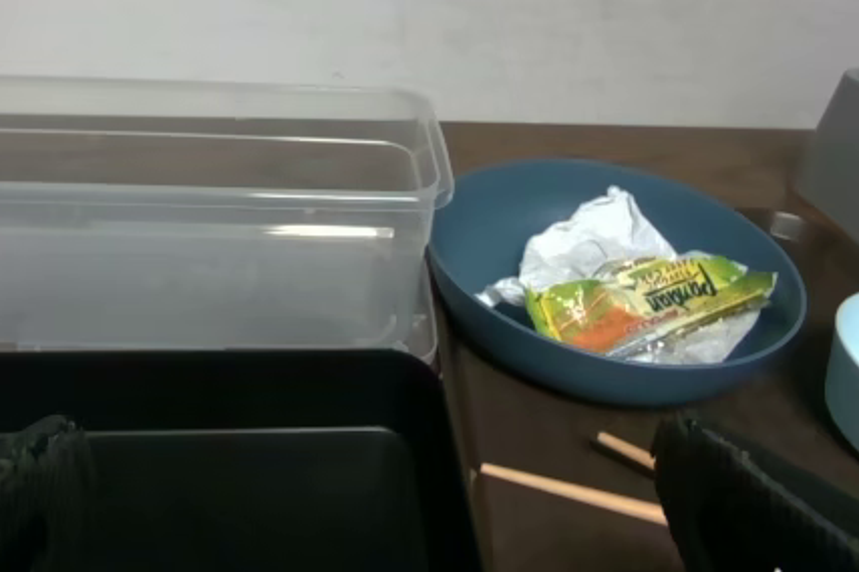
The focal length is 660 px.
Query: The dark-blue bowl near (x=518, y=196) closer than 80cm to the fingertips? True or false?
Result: True.
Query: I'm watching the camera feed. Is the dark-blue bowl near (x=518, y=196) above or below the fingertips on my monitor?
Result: In the photo, the dark-blue bowl near (x=518, y=196) is above the fingertips.
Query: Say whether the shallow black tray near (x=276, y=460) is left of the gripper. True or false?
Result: True.
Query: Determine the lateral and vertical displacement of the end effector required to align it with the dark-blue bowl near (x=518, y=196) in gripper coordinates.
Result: It's 10.1cm right and 11.1cm down.
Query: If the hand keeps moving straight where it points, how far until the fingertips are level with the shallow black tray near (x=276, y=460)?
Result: Around 14.1cm to go.
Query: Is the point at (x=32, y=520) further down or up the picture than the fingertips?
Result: In the picture, the point at (x=32, y=520) appears further down.
